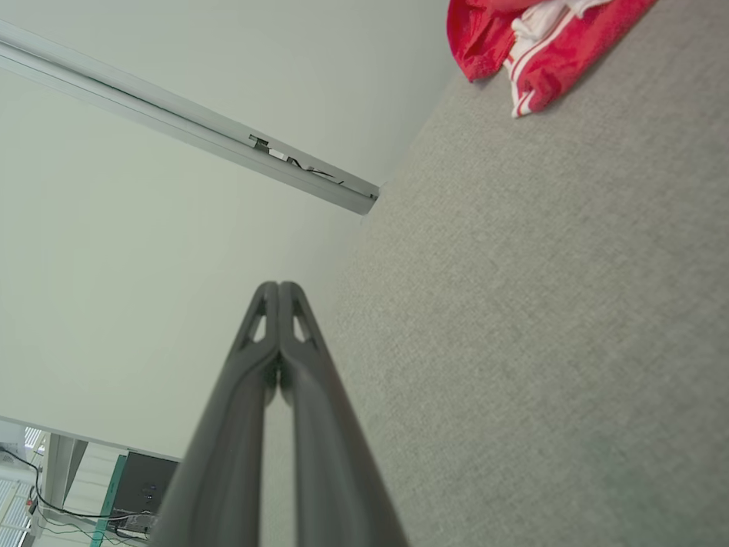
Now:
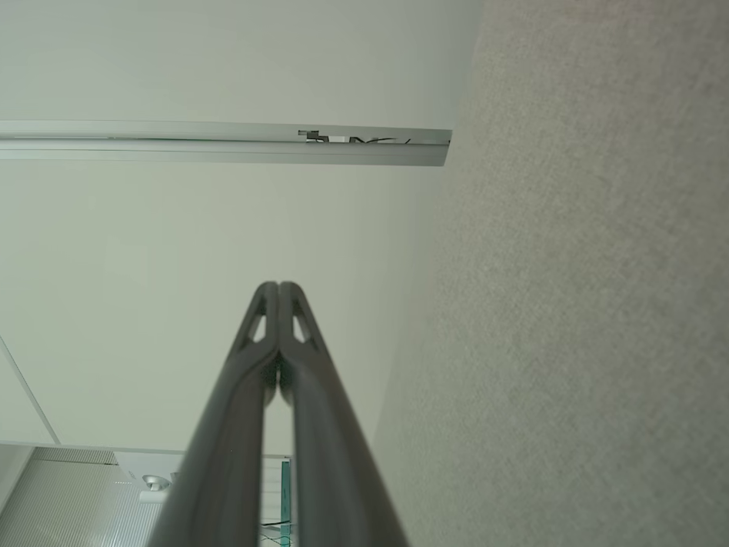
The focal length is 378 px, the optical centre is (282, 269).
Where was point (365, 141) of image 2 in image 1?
[303, 167]
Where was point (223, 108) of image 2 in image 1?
[184, 81]
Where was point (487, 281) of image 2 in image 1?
[379, 320]
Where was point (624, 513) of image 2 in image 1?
[439, 533]
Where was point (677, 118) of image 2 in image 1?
[558, 234]
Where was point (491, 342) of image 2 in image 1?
[368, 373]
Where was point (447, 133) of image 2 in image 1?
[374, 188]
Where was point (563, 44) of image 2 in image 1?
[494, 149]
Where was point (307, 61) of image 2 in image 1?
[280, 74]
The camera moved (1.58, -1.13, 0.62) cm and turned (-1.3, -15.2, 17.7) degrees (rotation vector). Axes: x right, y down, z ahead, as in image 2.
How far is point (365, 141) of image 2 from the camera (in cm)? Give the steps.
Match in image 1: (303, 167)
Lens distortion: small
With the camera's turn undone = (303, 167) rotated by (1.3, 15.2, -17.7) degrees = (370, 136)
Parallax in x = 370 − 365 = 5 px, too small to triangulate
Estimated depth ≈ 65.0 cm
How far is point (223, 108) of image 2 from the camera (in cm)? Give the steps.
Match in image 1: (184, 81)
Lens distortion: small
With the camera's turn undone = (184, 81) rotated by (1.3, 15.2, -17.7) degrees = (233, 102)
Parallax in x = 233 − 223 = 10 px
Pixels from centre = 233 − 282 = -49 px
Depth = (focal length × move right − pixels from centre × move ahead) ÷ parallax = (378 × 1.58 − (-49) × 0.62) ÷ 10 = (597.24 − (-30.38)) ÷ 10 = 627.62 ÷ 10 = 62.8 cm
